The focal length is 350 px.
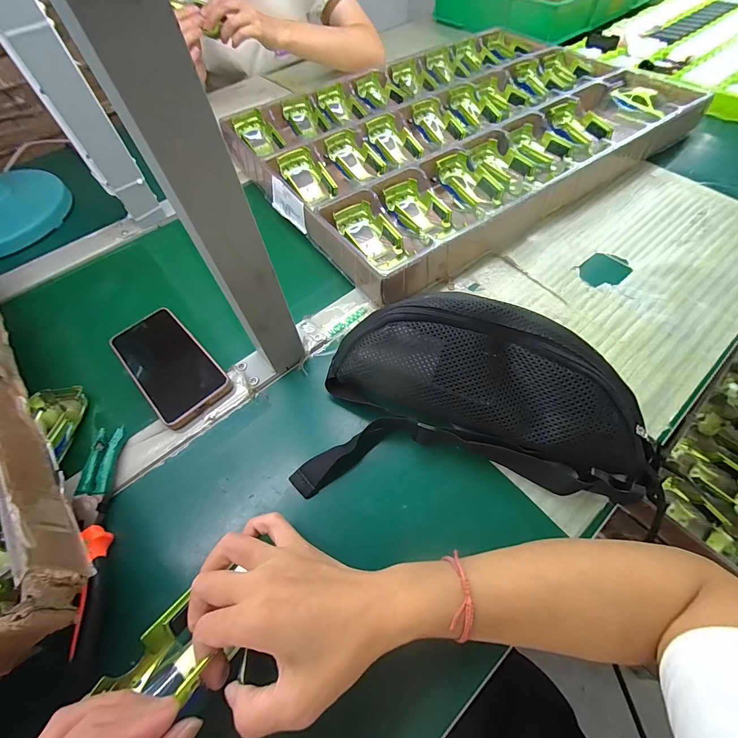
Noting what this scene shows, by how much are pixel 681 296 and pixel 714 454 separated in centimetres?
27.0

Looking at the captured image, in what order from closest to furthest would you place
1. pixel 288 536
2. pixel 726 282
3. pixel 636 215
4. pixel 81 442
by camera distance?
pixel 288 536 < pixel 81 442 < pixel 726 282 < pixel 636 215

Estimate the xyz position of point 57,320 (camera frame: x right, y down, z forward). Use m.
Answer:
(-0.399, -0.063, 0.452)

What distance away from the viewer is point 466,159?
490 mm

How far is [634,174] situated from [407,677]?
0.690 m

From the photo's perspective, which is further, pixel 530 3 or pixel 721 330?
pixel 530 3

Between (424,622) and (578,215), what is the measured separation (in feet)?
1.714

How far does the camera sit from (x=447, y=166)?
0.502 m

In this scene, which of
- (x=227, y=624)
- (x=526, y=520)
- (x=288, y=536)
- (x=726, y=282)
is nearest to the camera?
(x=227, y=624)

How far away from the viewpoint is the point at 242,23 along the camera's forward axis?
1.847 feet

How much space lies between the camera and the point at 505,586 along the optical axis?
0.226 m

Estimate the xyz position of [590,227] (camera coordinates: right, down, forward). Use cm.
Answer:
(29.6, -19.0, 47.2)

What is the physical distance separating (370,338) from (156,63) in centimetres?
21.5

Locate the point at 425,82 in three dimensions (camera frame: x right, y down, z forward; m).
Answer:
(0.104, -0.531, 0.654)

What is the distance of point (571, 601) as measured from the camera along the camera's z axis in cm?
22.2

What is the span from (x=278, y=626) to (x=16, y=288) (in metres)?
0.551

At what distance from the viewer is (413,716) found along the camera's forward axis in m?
0.237

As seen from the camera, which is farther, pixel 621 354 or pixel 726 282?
pixel 726 282

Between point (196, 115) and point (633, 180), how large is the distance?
24.04 inches

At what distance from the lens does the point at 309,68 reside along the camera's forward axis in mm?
794

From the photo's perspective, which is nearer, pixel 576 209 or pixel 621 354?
pixel 621 354

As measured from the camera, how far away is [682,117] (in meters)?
0.521

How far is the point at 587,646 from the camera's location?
220 mm
